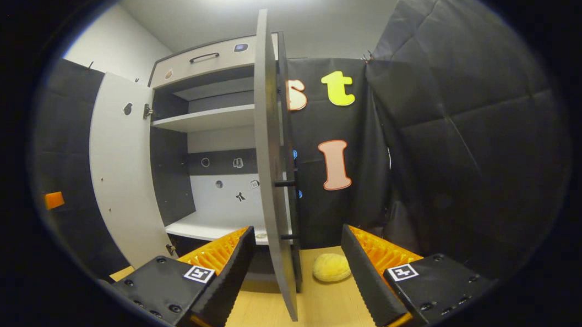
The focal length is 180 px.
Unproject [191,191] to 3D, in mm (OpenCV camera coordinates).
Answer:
(-448, 148, 695)

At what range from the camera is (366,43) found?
39.87 inches

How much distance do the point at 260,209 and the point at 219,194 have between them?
182 millimetres

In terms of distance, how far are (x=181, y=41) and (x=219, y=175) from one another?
1933 mm

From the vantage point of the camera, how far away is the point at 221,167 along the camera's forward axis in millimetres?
663

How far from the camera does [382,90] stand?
80.0 cm

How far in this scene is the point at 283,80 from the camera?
0.435 metres

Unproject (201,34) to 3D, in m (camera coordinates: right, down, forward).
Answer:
(-0.957, -1.476, 1.162)

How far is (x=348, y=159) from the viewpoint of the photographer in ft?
3.230

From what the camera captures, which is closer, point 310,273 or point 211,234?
point 211,234

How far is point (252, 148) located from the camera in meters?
0.657

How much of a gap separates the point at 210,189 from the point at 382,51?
1.161m

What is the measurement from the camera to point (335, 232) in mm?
990

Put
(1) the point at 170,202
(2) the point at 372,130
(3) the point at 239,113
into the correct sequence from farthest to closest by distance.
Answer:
(2) the point at 372,130
(1) the point at 170,202
(3) the point at 239,113

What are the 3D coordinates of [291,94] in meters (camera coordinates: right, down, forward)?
(0.000, -0.470, 0.979)

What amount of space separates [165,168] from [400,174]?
3.589 ft

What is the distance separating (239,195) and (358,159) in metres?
0.713

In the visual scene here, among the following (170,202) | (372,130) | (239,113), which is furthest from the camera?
(372,130)

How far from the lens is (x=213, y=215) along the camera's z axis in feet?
2.231

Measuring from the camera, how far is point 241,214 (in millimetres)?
663

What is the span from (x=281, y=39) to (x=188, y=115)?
413 millimetres

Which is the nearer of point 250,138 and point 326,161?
point 250,138

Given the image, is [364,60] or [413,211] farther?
[364,60]
